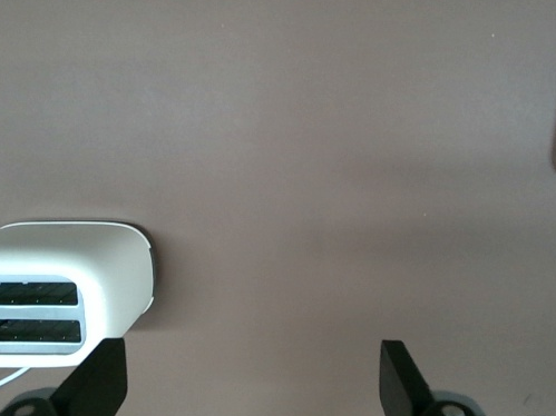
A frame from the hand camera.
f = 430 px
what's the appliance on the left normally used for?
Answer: browning slices of bread
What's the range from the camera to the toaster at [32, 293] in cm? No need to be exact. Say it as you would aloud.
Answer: Forty-nine centimetres
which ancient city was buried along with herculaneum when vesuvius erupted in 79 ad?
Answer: it was pompeii.
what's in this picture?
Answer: a white toaster sits at the left on a mostly empty grey-brown surface, with two black gripper fingers poking in at the bottom.
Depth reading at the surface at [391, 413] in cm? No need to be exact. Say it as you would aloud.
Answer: Fourteen centimetres
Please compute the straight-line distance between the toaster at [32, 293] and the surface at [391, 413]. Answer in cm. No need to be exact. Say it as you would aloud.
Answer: Forty-eight centimetres
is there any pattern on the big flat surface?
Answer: no, it looks plain apart from a few tiny pale specks.
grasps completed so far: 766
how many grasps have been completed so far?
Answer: 766 grasps
